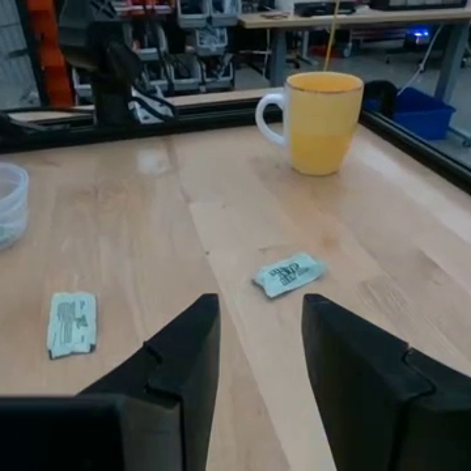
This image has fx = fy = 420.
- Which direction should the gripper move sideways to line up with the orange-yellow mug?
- Right.
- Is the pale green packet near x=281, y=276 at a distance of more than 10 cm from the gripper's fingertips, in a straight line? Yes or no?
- Yes.
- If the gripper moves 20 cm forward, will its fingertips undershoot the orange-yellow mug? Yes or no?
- Yes.
